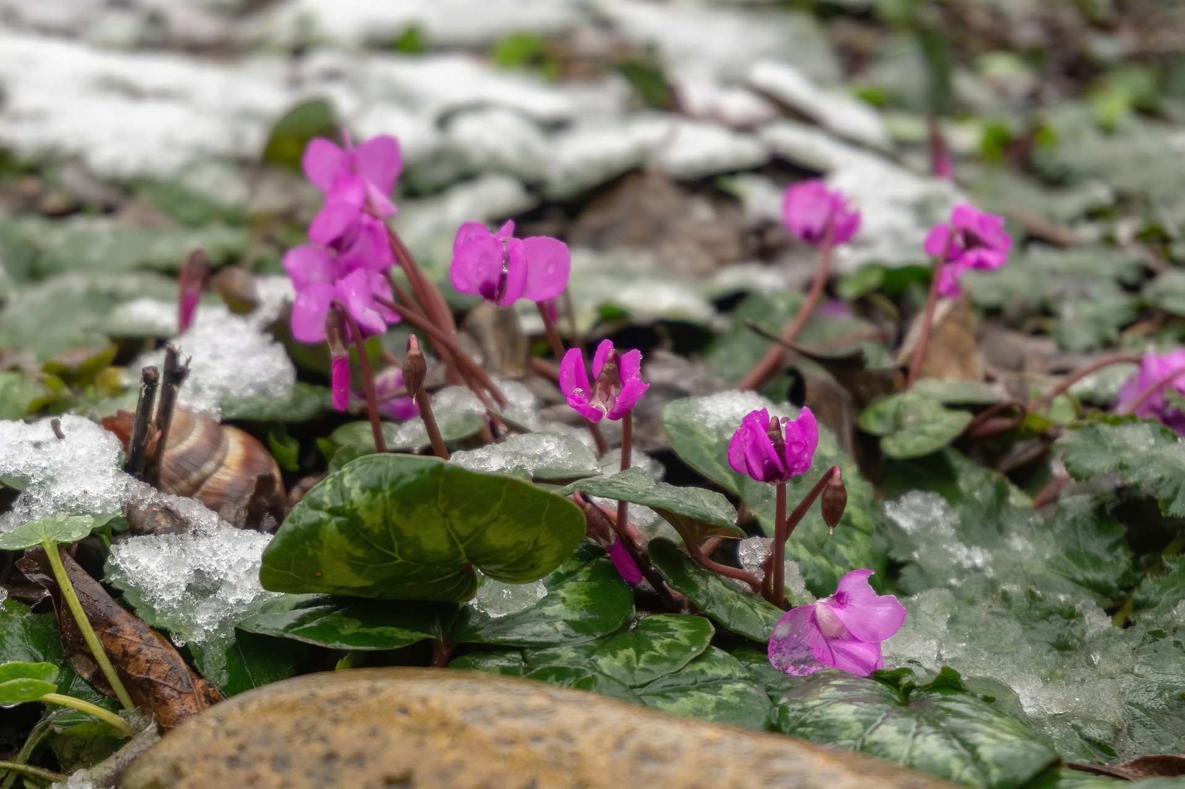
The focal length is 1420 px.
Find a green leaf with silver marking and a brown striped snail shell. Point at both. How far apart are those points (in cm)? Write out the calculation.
Green leaf with silver marking: pixel (418, 533), depth ≈ 20.1 cm
Brown striped snail shell: pixel (207, 461), depth ≈ 24.7 cm
Offset in the image plane ≈ 4.3 cm
Depth offset = 24.7 − 20.1 = 4.6 cm
Total distance = √(offset in the image plane² + depth offset²) = √(4.3² + 4.6²) = 6.3 cm
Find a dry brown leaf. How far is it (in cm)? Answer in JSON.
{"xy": [123, 645], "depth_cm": 22.0}
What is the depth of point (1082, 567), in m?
0.253
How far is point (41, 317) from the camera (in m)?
0.321
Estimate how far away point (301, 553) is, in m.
0.201
